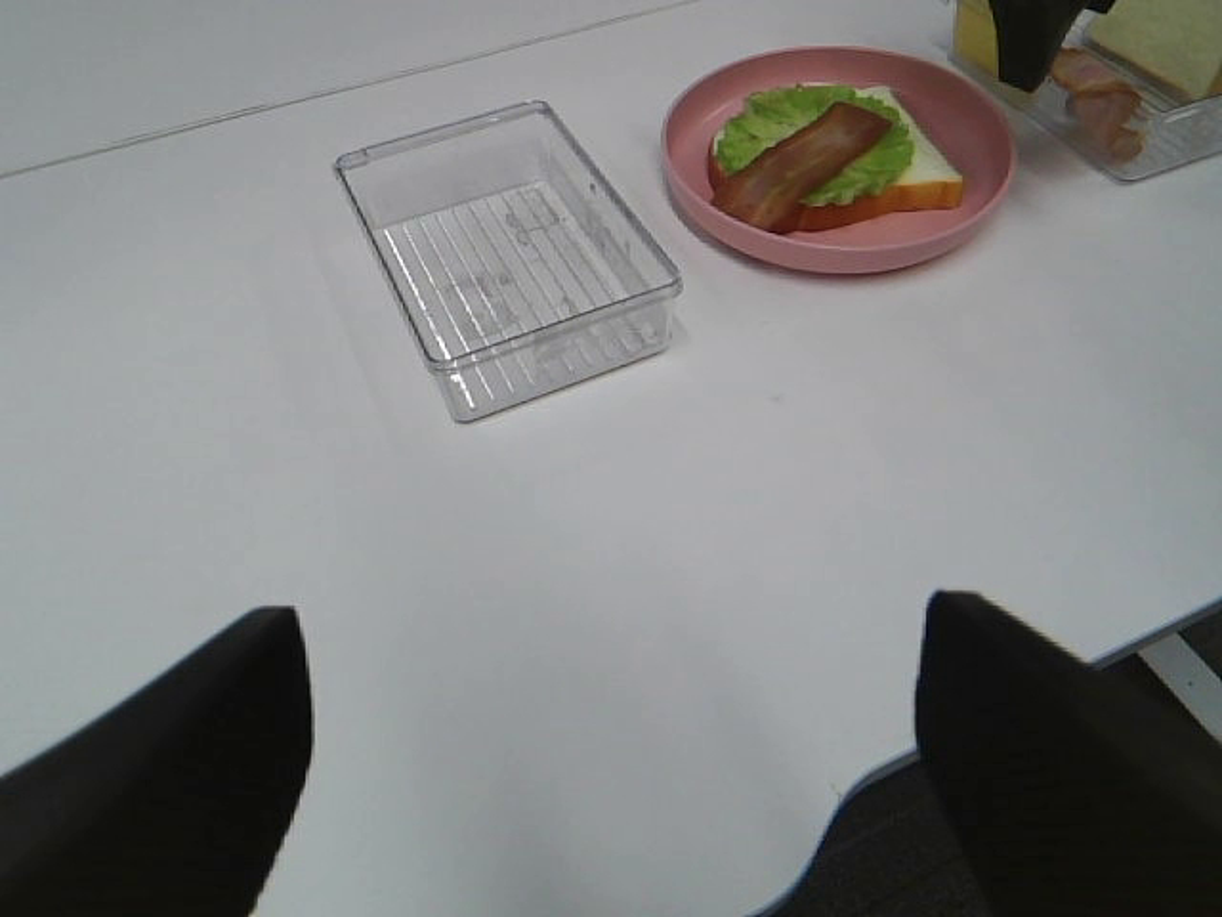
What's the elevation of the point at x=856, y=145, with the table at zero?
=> Its height is 3.5 cm.
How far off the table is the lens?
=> It's 35.2 cm up.
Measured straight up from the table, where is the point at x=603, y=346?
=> Its height is 1.6 cm.
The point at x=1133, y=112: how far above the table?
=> Its height is 3.3 cm.
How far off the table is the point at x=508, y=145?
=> It's 2.9 cm up.
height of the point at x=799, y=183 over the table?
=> It's 3.1 cm up.
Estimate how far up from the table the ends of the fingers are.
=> The drop is 24.0 cm.
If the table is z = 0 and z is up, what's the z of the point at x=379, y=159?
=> It's 4.2 cm up.
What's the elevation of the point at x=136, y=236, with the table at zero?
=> Its height is 0.0 cm.
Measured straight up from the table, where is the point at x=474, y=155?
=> It's 2.9 cm up.
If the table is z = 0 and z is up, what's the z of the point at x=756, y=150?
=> Its height is 2.6 cm.
